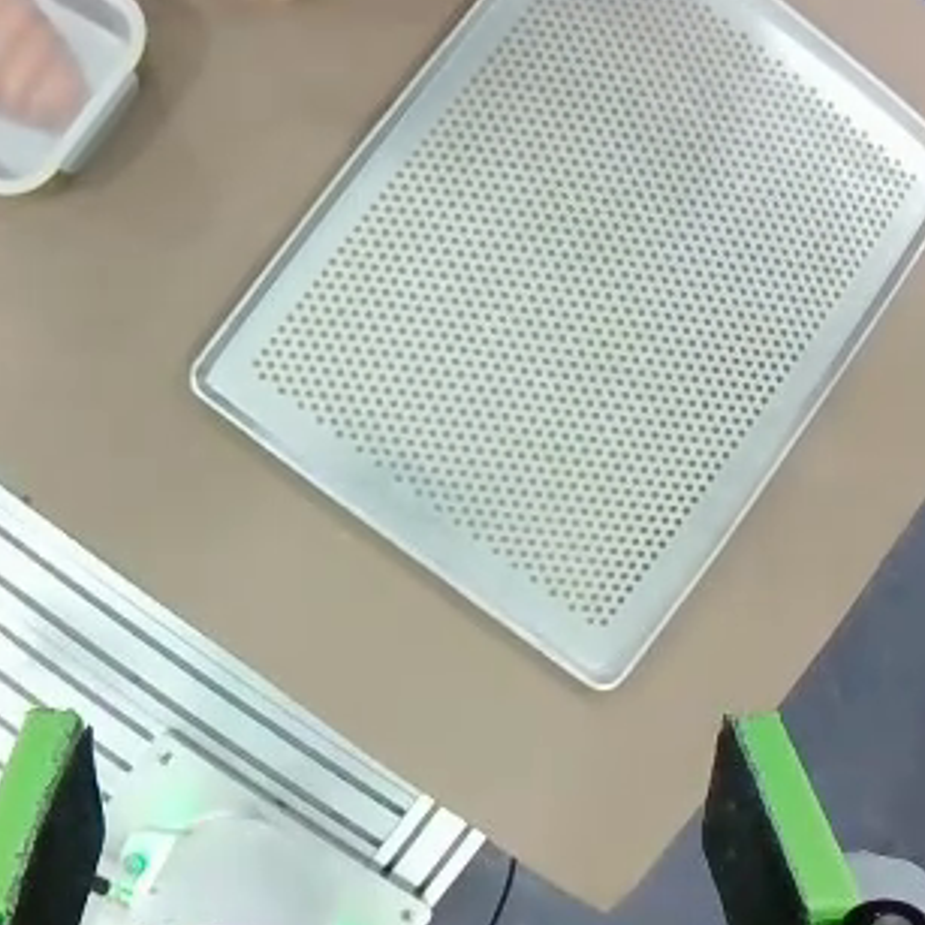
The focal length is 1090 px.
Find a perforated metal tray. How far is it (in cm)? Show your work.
Pixel: (549, 332)
Edges: (383, 121), (801, 427)
Size in pixels = sqrt((801 - 383)^2 + (427 - 121)^2) = 518 px
True size ≈ 30.7 cm
Depth = focal length * true size / size in pixels = 1090 * 30.7 / 518 = 64.6 cm
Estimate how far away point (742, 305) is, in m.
0.626
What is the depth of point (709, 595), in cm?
62.9
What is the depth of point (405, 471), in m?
0.624
